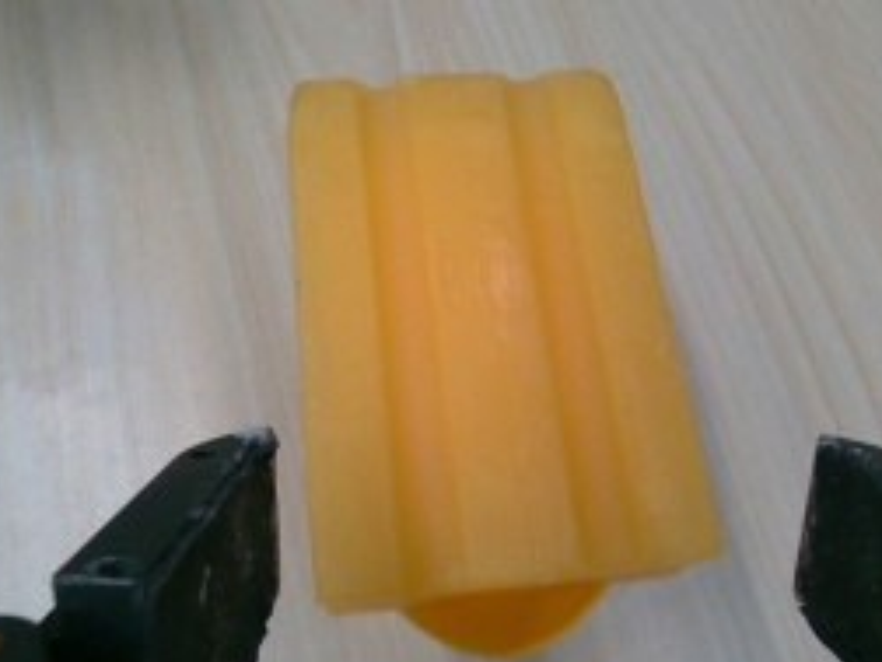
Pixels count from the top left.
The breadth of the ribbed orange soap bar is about 2.8 inches.
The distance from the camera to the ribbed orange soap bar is 5.3 inches.
